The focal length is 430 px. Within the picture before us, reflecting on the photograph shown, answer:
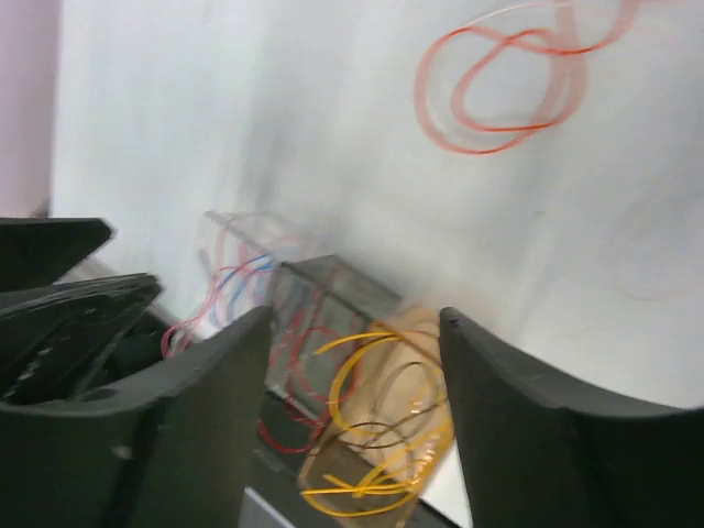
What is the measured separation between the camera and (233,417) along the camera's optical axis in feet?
0.353

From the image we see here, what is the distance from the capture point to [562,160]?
26.0 centimetres

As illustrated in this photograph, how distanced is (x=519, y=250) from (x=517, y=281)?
0.021m

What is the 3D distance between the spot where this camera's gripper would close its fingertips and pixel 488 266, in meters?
0.173

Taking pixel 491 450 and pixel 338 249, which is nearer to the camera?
pixel 491 450

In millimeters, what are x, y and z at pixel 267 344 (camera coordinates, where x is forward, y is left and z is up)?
(147, 29, -29)

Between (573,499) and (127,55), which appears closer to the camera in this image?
(573,499)

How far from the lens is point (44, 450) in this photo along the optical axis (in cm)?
4.7

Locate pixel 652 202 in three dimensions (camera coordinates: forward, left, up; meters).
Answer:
(0.240, -0.172, 0.033)

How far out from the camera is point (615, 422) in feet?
0.158

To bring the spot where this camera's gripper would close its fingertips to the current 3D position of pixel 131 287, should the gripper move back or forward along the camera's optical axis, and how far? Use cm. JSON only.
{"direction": "forward", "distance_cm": 3.9}

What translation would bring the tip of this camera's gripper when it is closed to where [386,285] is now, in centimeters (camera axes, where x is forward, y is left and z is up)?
(18.7, -2.8, -0.2)

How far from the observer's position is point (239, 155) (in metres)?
0.394

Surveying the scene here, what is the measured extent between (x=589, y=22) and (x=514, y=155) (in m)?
0.082

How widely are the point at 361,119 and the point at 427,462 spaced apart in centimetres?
27.3

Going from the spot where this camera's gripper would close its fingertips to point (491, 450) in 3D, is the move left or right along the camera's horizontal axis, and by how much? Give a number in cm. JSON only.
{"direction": "right", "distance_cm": 3.2}

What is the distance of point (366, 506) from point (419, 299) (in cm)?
16.3

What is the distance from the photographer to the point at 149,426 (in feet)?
0.214

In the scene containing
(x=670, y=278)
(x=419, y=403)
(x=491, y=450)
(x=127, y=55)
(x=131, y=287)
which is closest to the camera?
(x=491, y=450)

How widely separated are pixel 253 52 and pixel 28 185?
1.452 feet

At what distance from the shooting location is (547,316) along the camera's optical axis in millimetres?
279

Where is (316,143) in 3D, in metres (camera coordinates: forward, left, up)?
(0.350, 0.029, 0.096)

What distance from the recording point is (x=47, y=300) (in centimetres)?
16.5

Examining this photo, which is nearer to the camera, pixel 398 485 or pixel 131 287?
pixel 131 287

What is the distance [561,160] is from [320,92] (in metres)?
0.188

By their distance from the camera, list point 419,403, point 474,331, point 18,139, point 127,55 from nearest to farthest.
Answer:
point 474,331
point 419,403
point 127,55
point 18,139

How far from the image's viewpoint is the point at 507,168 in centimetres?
27.7
